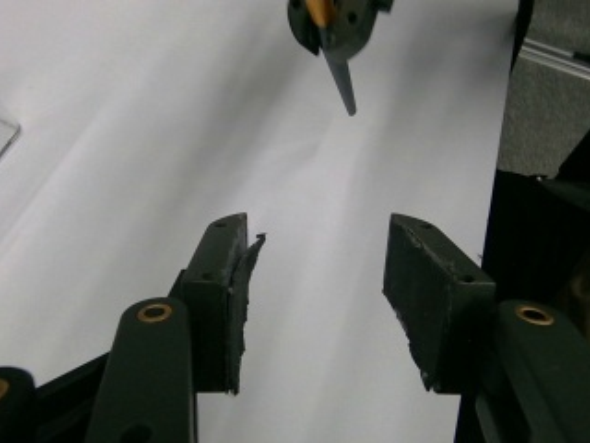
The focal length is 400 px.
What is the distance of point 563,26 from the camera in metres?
1.24

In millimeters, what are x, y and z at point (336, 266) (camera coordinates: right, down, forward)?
(23, 25, 224)

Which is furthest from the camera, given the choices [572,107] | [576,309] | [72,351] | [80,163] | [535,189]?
[572,107]

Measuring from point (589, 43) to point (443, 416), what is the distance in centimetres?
144.6

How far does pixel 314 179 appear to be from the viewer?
0.804ft

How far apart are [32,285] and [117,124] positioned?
4.17 inches

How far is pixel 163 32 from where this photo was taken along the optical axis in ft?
0.92

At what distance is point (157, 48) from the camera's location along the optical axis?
0.897ft

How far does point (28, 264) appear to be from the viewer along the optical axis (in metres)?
0.21

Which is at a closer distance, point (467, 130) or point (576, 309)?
point (467, 130)

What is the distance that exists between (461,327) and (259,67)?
0.806 ft

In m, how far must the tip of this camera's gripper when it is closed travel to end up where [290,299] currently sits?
0.11

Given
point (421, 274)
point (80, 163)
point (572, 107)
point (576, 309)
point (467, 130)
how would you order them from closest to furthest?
point (421, 274) → point (80, 163) → point (467, 130) → point (576, 309) → point (572, 107)

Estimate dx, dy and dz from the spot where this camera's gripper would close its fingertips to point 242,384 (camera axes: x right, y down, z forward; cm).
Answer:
(-3.2, 7.2, 8.0)

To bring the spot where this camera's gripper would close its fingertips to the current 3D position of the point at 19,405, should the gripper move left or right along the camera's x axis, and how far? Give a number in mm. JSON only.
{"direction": "left", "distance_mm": 44}

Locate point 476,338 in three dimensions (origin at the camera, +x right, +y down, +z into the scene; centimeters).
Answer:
(3.3, 2.1, 7.3)

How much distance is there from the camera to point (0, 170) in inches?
8.86

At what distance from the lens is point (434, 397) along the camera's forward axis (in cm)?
20.0

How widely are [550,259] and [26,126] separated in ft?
1.33

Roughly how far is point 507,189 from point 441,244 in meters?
0.34

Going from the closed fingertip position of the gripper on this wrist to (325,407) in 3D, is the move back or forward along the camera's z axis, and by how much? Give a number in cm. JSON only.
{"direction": "forward", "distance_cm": 8.0}

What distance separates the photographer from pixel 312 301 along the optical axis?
21.5 centimetres

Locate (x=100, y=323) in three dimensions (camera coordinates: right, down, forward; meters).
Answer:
(-0.098, 0.051, 0.198)

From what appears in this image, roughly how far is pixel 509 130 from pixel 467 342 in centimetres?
112.8

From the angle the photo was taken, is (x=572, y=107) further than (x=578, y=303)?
Yes

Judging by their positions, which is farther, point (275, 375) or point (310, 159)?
point (310, 159)

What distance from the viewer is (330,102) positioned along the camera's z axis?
27.0 centimetres
